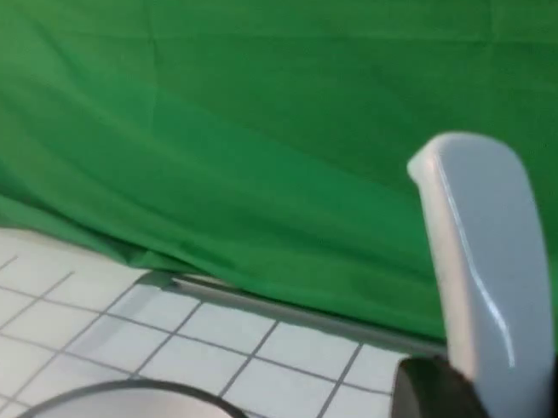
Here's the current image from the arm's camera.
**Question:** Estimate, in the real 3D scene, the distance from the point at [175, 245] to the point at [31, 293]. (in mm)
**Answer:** Around 92 mm.

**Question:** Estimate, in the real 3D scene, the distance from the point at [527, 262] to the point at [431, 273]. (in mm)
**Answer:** Around 295 mm.

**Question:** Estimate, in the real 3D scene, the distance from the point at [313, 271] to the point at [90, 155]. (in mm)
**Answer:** Around 163 mm.

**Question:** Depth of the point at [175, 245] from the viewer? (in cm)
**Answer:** 47.4 cm or so.

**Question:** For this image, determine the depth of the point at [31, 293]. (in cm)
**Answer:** Maybe 46.0 cm.

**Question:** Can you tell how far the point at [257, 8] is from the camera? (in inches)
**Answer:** It's roughly 15.8 in from the lens.

